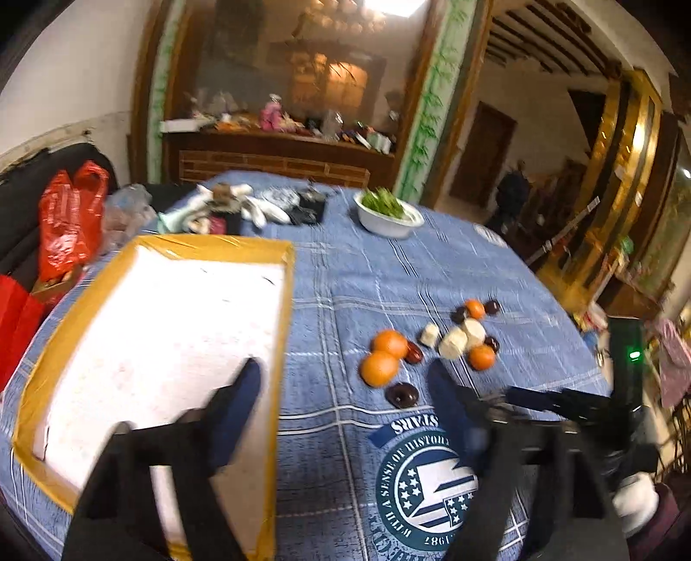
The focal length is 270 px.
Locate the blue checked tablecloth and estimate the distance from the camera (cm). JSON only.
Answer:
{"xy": [358, 276], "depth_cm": 38.3}

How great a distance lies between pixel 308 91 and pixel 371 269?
1.19 m

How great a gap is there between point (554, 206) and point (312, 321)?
12.517 feet

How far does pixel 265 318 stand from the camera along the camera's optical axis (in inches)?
10.16

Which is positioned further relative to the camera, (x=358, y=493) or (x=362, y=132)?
(x=362, y=132)

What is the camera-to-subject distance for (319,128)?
1.15 m

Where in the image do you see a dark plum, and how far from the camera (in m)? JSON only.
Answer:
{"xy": [401, 395], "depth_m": 0.225}

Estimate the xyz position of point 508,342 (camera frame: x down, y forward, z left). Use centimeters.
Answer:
(7.9, 34.1, -24.8)

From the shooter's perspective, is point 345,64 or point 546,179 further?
point 546,179

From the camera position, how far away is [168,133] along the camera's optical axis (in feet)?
3.08

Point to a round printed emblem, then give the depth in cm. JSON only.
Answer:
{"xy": [427, 488], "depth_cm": 16.7}

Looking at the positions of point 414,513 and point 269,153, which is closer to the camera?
point 414,513

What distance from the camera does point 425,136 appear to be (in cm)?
119.4

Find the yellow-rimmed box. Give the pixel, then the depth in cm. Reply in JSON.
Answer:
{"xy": [172, 328], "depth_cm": 22.4}

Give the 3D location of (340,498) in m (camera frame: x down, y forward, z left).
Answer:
(0.152, 0.150, 0.002)

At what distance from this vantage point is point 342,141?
1.11m

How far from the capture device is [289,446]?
0.589 feet

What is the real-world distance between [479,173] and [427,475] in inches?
204.29

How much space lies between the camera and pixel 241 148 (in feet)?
3.39

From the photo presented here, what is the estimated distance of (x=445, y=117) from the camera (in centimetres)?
111.7

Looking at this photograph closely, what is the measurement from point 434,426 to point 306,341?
155mm
